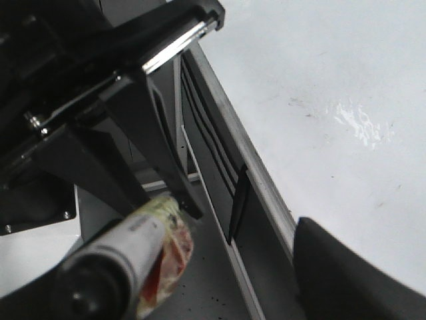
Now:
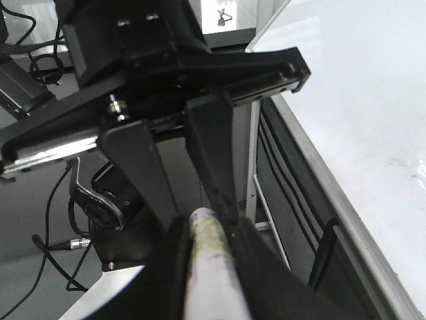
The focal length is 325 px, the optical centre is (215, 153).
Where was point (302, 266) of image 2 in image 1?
[224, 211]
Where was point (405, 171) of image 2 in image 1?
[302, 111]
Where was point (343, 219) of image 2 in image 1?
[247, 162]
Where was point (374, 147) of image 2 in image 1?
[276, 87]
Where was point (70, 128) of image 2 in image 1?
moved
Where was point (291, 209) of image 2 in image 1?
[213, 157]
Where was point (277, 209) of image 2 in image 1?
[202, 158]
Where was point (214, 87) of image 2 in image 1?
moved
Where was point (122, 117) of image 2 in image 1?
moved
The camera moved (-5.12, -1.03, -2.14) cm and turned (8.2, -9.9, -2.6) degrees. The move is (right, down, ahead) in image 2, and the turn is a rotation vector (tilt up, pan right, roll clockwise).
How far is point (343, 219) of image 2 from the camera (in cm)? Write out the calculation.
In image 1: (247, 162)
Lens distortion: small
Corrected for the turn = (247, 162) rotated by (-8.2, 9.9, 2.6) degrees = (305, 213)
Shift in x = 305 - 343 = -38 px
Pixels from centre = 305 - 215 = 90 px
Depth = (focal length * move right - pixels from centre * move ahead) / shift = (325 * (-5.12) - 90 * (-2.14)) / (-38) = (-1664 - (-192.6)) / (-38) = -1471.4 / (-38) = 38.7 cm
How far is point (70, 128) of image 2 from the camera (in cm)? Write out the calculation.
In image 1: it moved, so can't triangulate
Depth ~ 14.2 cm
